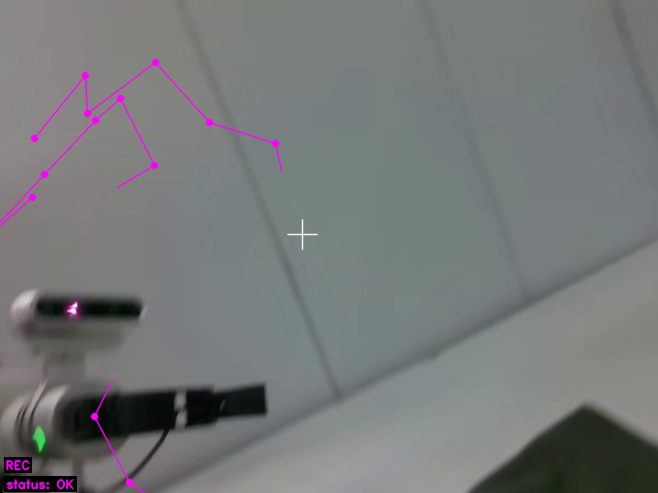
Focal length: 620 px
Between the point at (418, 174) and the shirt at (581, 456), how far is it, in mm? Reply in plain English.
The distance is about 558 mm.

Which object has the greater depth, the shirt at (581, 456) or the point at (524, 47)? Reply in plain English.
The point at (524, 47), I'd say.

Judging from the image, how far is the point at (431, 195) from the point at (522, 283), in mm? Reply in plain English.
Estimated: 228 mm.

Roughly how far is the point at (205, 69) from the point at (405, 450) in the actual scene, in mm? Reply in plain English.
That's roughly 578 mm.

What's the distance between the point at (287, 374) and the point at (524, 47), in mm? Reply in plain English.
Estimated: 675 mm.

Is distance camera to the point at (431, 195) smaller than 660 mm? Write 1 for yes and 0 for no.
0

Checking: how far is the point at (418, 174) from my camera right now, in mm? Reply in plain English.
1002 mm from the camera.

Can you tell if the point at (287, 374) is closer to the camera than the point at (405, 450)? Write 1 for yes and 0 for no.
0

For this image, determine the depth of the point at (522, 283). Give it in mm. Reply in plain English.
1069 mm or so.

